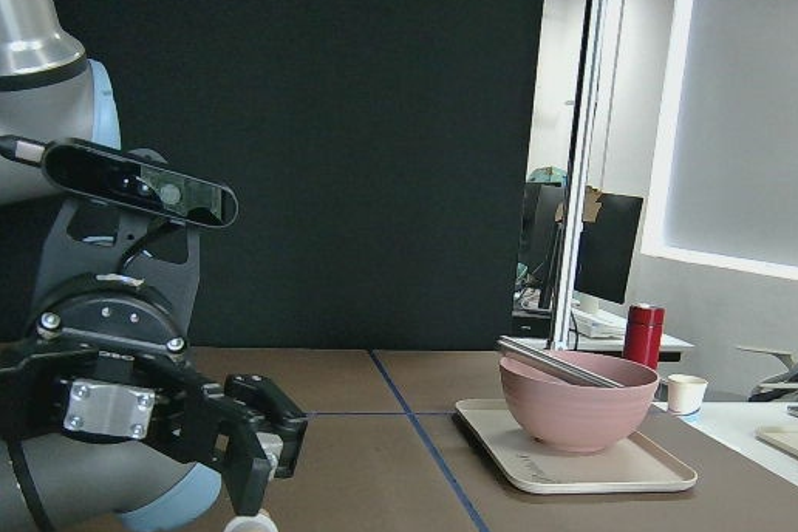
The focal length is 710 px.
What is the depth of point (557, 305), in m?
1.397
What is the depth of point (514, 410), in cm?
87.7
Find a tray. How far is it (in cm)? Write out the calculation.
Pixel: (633, 464)
Edge pixels: (477, 437), (689, 488)
Apparent span = sqrt((689 - 477)^2 + (488 - 437)^2) = 218 px
Real span ≈ 25.5 cm
Depth = focal length * real span / apparent span = 710 * 25.5 / 218 = 83.1 cm
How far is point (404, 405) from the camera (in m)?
1.042
